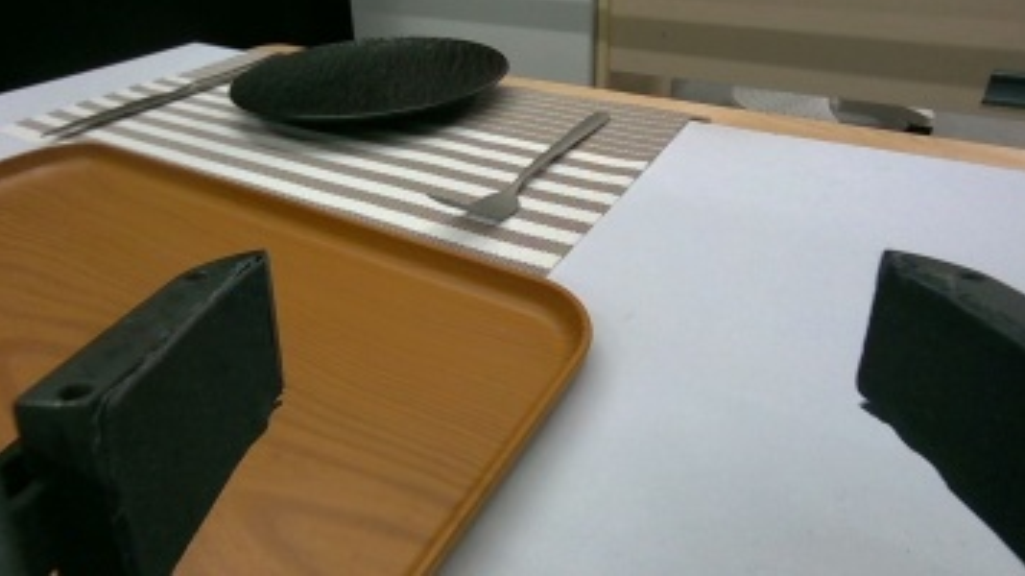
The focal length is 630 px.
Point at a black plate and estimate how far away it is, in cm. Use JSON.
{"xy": [369, 79], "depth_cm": 50.6}
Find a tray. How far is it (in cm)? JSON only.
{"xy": [433, 341], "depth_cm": 23.4}
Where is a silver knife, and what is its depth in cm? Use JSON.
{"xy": [151, 105], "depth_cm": 49.6}
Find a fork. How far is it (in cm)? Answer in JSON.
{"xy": [493, 208], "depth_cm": 32.6}
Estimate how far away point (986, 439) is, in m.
0.077
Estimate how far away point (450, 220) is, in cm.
32.0
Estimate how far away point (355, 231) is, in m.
0.293
